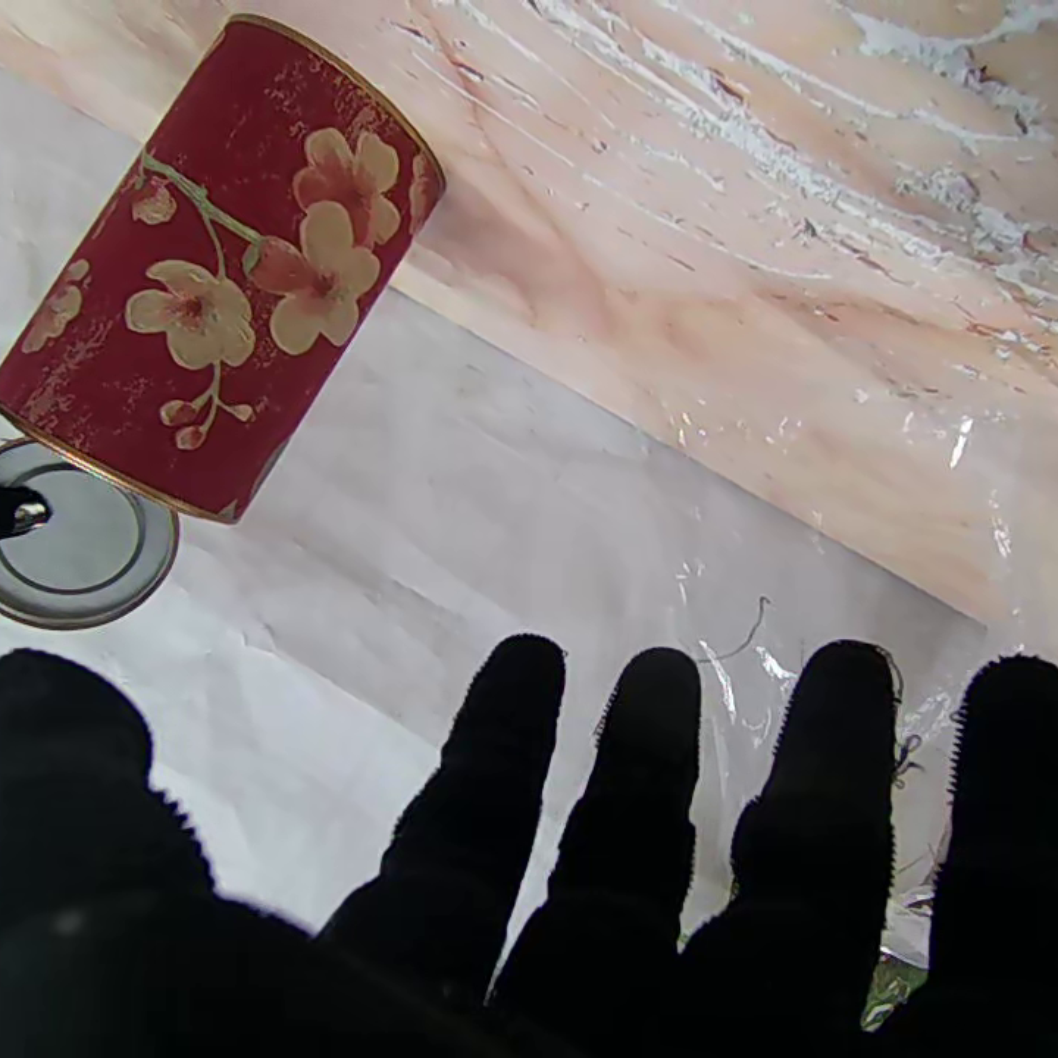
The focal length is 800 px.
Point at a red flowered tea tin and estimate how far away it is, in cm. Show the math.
Location: (222, 281)
Endpoints: (100, 473), (356, 74)
Span in the image = sqrt((356 - 100)^2 + (473 - 74)^2) = 474 px
True span ≈ 16.9 cm
Depth = focal length * true span / span in the image = 800 * 16.9 / 474 = 28.5 cm
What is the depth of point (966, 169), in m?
0.183
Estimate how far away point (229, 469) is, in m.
0.295
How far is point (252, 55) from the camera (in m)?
0.277
